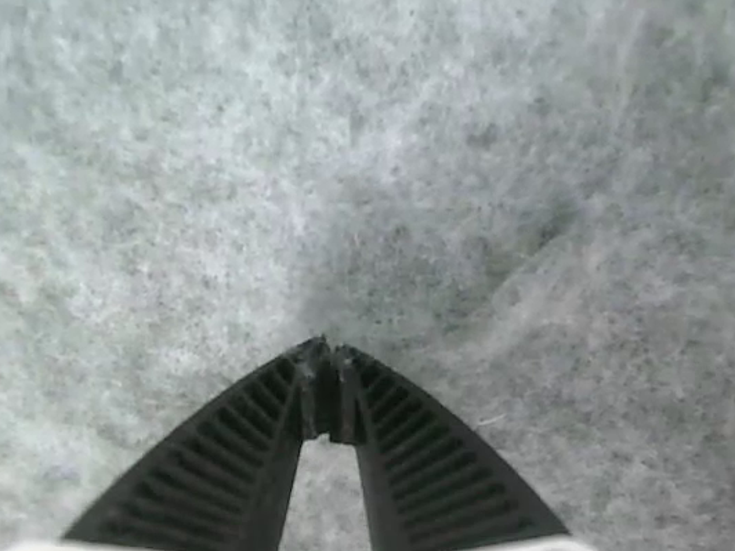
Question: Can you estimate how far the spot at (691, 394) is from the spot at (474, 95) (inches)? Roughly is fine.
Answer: 3

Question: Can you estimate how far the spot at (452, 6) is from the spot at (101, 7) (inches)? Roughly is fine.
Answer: 2

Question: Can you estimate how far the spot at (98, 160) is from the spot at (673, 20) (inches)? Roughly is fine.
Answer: 4

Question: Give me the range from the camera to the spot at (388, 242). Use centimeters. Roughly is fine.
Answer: 12

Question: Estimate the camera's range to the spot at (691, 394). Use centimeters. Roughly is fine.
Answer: 13

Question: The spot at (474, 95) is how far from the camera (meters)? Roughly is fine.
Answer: 0.11

